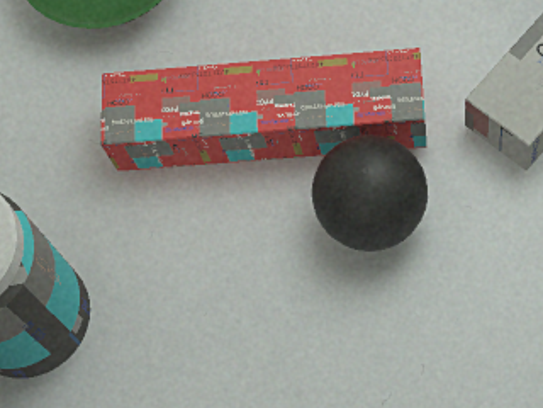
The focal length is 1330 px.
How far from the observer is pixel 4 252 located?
2.184ft

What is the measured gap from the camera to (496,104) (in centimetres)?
76.3

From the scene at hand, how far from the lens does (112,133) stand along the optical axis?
78.6 cm

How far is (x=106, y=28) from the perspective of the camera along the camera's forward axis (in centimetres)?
83.3

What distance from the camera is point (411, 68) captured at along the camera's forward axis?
0.775 m

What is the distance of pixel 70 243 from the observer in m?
0.809

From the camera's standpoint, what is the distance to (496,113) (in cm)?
76.1
